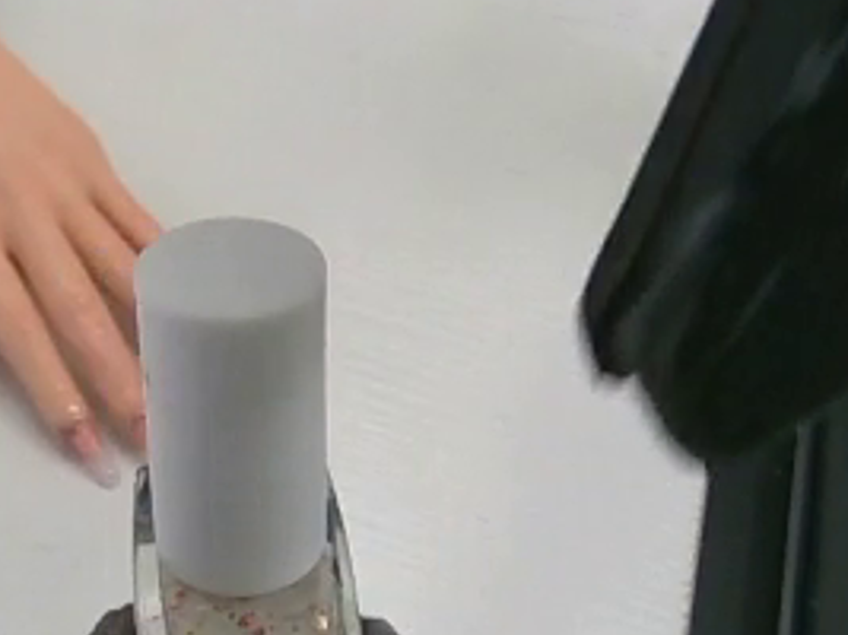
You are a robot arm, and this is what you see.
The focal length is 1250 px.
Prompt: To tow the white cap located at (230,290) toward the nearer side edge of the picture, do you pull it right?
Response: no

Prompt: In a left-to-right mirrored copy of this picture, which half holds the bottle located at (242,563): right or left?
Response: right

